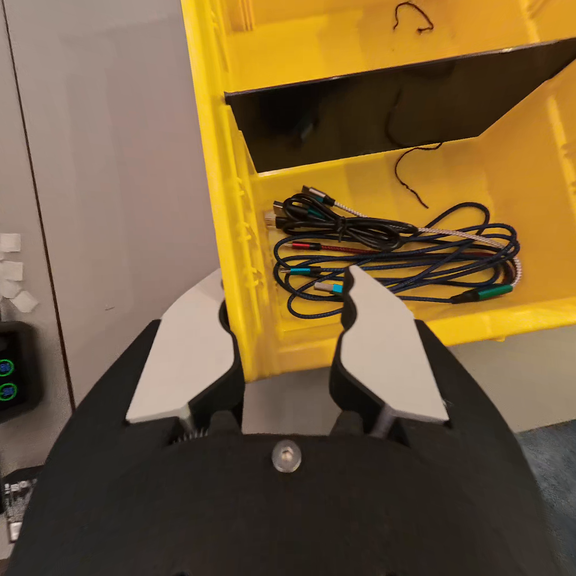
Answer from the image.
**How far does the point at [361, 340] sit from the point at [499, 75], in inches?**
6.9

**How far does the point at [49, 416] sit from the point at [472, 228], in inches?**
14.6

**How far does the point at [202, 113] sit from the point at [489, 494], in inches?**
5.6

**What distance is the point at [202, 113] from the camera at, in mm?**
97

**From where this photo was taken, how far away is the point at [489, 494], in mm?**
47

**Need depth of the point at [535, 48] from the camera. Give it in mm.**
121

